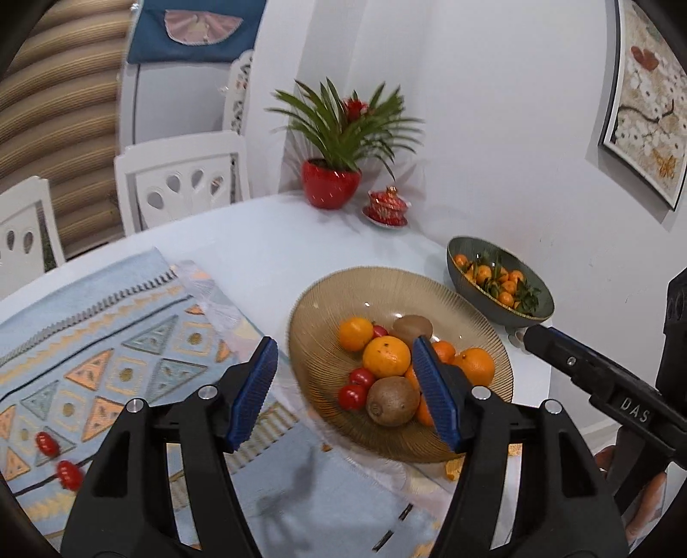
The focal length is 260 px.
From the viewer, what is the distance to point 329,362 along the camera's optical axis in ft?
0.998

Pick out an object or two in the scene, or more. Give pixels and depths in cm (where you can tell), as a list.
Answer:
- amber glass bowl (481, 331)
- patterned mat (107, 344)
- kiwi (393, 401): 23.7 cm
- table (266, 232): 52.7 cm

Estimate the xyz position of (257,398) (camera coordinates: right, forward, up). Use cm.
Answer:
(-3.1, 8.6, -4.5)

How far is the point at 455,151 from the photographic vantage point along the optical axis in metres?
0.552

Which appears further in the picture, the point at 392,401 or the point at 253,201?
the point at 253,201

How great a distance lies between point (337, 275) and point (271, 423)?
19.5 cm

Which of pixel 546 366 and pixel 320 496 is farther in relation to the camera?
pixel 546 366

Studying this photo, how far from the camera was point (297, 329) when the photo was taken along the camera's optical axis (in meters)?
0.272

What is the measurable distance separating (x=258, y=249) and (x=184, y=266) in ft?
0.469

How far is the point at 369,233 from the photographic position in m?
0.625

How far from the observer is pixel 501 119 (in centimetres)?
44.6

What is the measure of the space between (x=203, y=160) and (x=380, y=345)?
60.8 centimetres

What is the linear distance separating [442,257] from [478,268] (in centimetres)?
15.2

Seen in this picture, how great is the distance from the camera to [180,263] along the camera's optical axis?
0.384 meters

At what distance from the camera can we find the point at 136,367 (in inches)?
8.53

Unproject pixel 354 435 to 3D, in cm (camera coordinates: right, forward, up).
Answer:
(1.0, 22.1, -15.3)

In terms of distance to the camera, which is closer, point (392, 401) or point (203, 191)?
point (392, 401)

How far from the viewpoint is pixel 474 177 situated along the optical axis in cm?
54.8
